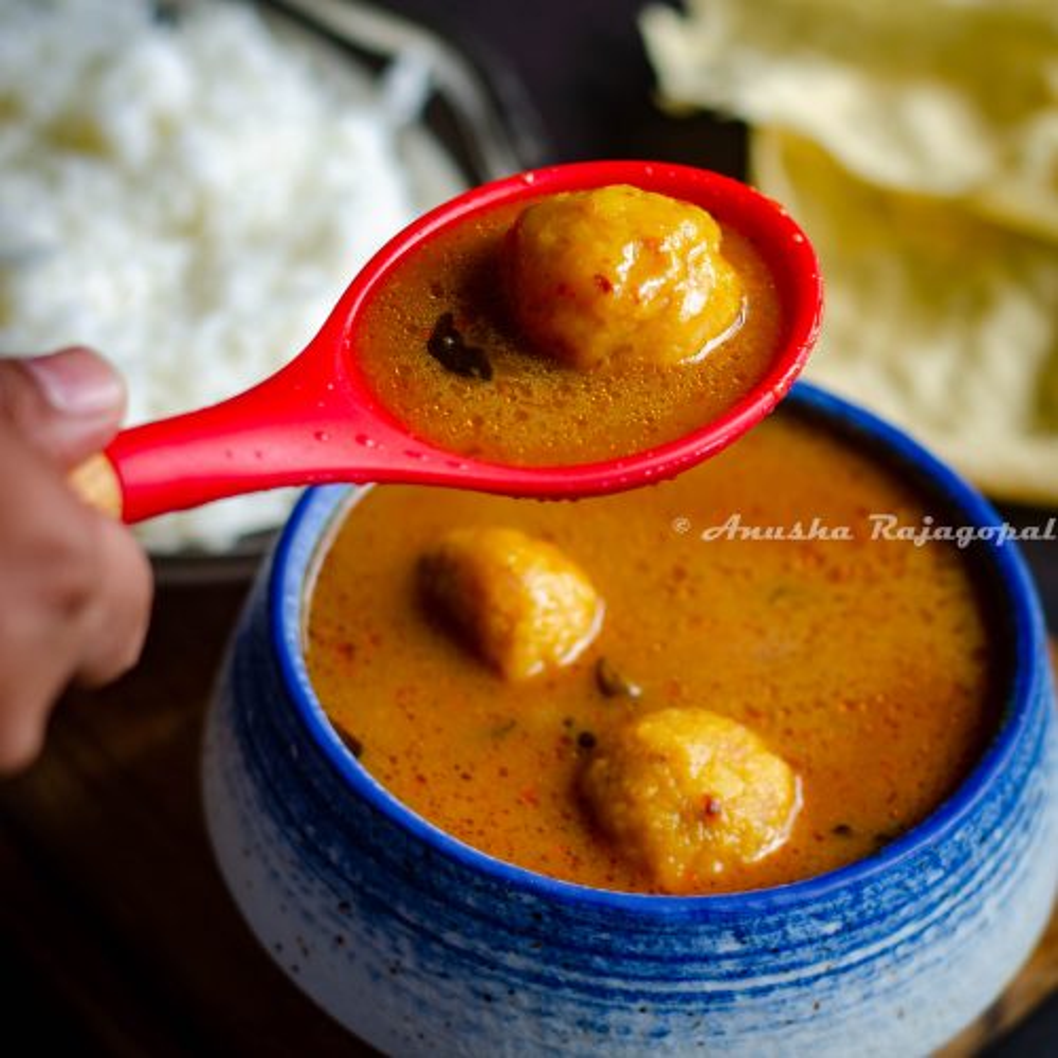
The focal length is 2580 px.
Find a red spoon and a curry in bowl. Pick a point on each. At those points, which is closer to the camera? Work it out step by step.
Red spoon: pixel (371, 441), depth ≈ 39.3 cm
Curry in bowl: pixel (663, 669), depth ≈ 43.9 cm
Compare the depths: 39.3 < 43.9
Closer: red spoon
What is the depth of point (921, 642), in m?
0.450
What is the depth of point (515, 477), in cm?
39.3
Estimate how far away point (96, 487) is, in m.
0.368
